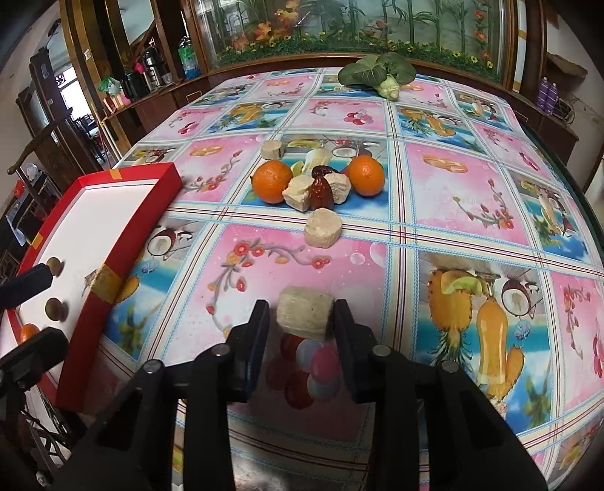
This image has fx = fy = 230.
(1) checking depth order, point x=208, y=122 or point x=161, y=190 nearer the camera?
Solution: Point x=161, y=190
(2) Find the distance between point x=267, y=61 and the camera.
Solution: About 93.6 centimeters
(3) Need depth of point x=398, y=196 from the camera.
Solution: About 17.6 centimeters
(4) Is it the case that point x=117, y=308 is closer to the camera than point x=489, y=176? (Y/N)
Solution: Y
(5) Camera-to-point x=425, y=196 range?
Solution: About 17.2 centimeters
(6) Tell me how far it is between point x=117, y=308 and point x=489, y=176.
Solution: About 38.1 centimeters
